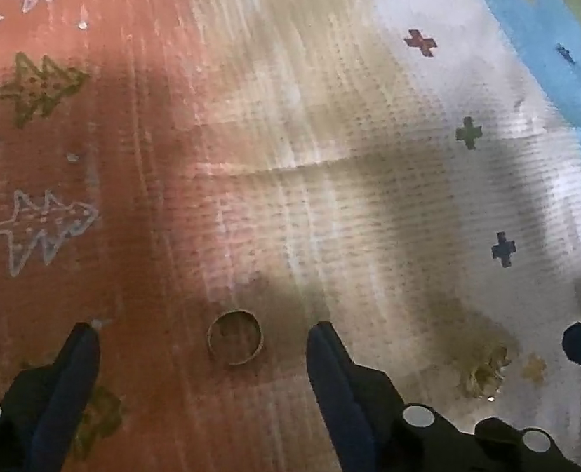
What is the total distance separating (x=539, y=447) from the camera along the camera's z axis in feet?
0.228

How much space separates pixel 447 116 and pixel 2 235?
19.6 cm

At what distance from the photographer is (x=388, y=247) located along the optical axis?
0.544 feet

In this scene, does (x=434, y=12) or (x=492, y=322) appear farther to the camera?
(x=434, y=12)

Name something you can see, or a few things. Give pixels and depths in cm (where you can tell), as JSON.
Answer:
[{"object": "striped cloth", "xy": [266, 58], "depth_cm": 17.9}, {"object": "plain gold ring", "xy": [235, 339]}]

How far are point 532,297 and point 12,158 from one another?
0.229m

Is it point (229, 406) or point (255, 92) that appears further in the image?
point (255, 92)

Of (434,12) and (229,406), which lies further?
(434,12)

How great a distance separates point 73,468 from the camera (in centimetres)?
11.0

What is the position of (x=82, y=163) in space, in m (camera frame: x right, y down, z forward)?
(-0.076, -0.027, 0.144)

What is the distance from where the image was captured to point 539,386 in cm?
16.6

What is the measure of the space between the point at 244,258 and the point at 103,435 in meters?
0.077

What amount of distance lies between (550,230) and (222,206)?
16.0 cm

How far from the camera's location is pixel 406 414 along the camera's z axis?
8.0cm

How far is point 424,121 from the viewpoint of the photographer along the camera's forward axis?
18.8cm

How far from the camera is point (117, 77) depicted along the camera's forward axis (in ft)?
0.522

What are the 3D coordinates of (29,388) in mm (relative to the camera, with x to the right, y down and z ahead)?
(-53, 33, 74)

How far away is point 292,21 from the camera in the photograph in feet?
0.622
